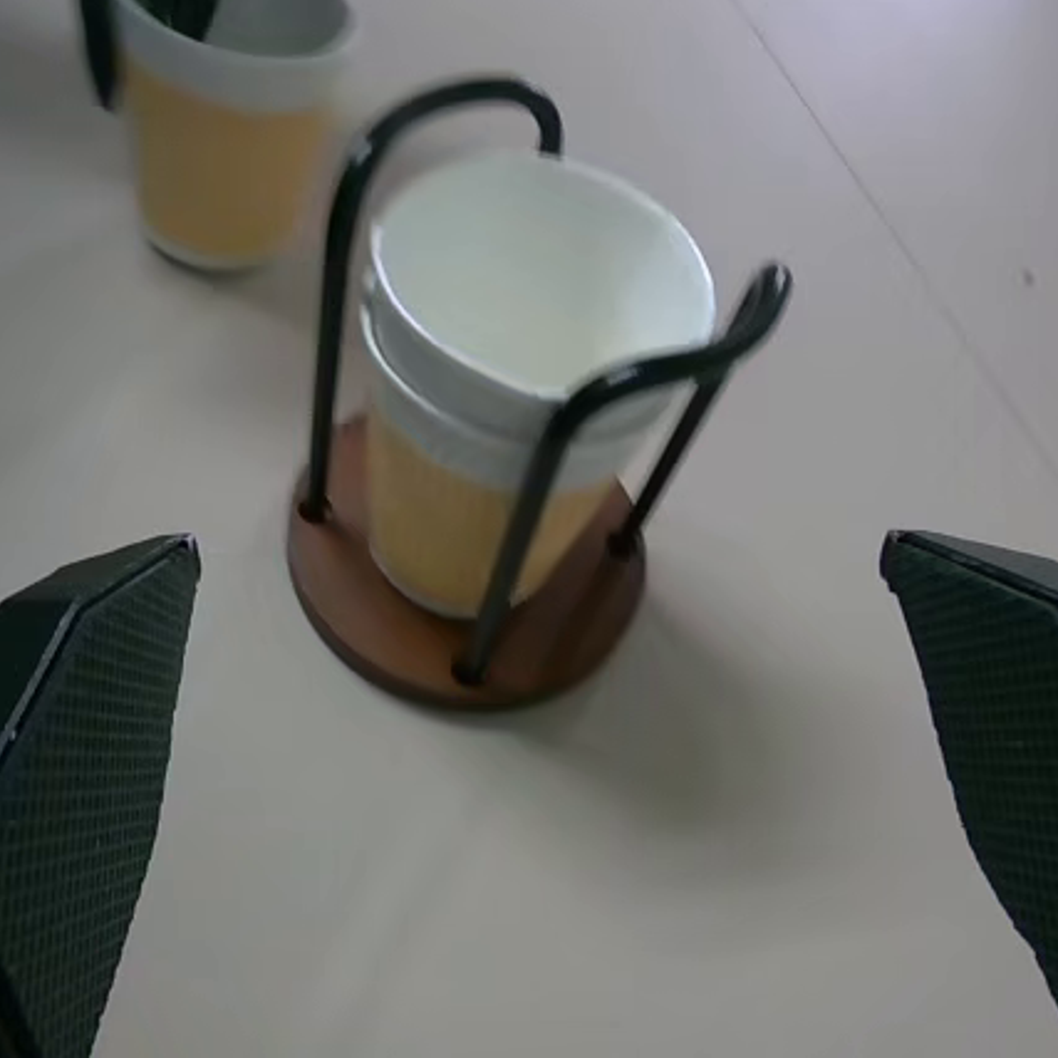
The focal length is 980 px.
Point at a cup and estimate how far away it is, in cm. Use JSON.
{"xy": [229, 110], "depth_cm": 28.1}
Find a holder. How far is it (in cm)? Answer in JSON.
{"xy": [519, 655], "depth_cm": 26.5}
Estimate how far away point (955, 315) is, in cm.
39.8
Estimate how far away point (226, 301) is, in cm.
33.4
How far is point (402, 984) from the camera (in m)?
0.221
